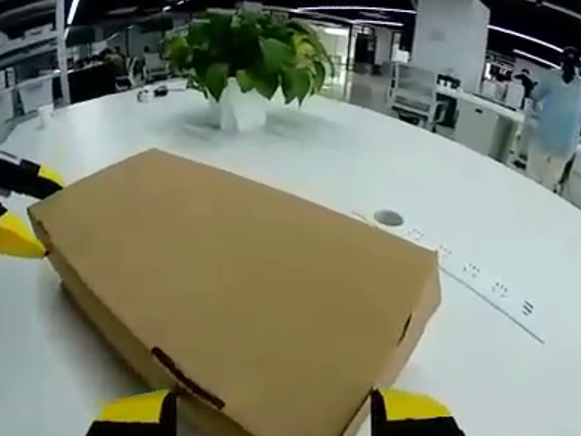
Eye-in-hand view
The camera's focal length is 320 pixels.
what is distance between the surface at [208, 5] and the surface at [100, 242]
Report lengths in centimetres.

The distance is about 750.5 centimetres.

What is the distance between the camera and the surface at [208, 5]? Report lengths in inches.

Maybe 223.8 inches.

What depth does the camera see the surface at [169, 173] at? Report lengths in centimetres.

Looks like 25.2 centimetres.

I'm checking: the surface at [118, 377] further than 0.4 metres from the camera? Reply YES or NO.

NO

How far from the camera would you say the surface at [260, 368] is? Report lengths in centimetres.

Depth: 10.8 centimetres.

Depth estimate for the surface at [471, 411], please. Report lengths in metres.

Approximately 0.174 metres.

